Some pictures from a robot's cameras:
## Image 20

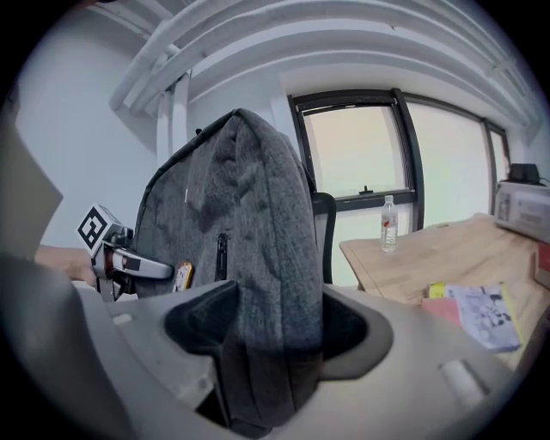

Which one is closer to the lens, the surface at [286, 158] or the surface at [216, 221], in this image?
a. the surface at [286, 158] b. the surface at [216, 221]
a.

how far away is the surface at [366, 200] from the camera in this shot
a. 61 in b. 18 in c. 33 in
c.

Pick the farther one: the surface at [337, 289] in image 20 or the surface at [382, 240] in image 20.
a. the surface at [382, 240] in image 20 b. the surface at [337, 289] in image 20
a.

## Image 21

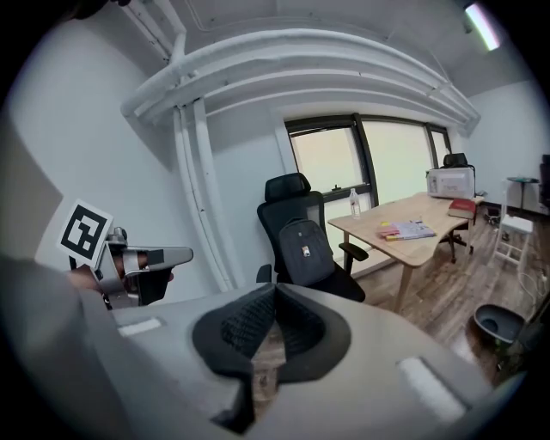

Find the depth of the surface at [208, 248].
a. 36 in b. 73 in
a.

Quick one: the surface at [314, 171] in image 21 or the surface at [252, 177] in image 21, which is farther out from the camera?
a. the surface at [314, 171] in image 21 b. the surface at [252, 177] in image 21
a.

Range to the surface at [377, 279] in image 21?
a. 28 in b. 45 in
b.

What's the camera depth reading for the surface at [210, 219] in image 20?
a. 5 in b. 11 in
a.

